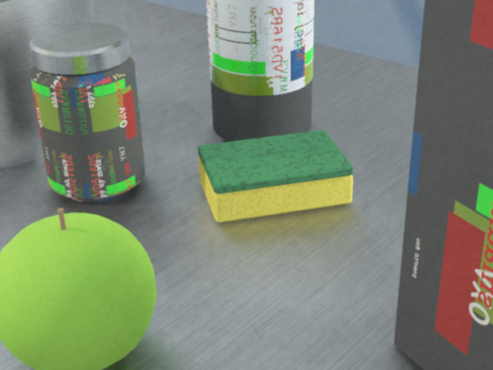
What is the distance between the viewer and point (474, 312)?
323 millimetres

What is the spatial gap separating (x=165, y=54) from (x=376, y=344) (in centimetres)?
43.9

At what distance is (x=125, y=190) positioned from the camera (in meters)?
0.51

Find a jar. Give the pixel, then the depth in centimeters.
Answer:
(88,110), 47.2 centimeters

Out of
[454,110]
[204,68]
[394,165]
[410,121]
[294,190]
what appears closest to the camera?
[454,110]

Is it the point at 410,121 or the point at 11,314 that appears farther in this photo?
the point at 410,121

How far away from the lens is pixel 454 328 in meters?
0.34

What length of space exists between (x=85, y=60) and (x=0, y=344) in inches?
6.68

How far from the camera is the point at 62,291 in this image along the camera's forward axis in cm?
33.0

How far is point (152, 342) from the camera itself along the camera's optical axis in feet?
1.27

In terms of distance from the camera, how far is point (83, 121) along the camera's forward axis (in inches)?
18.68

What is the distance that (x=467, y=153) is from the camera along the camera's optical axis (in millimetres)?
302

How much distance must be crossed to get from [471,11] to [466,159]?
0.188 ft

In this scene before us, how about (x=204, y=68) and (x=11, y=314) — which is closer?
(x=11, y=314)

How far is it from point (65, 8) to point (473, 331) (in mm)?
358

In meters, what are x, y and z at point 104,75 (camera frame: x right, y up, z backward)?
(-0.085, 0.065, -0.470)

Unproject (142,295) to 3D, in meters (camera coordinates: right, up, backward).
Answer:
(-0.047, -0.049, -0.350)

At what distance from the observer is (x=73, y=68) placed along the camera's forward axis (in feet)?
1.51
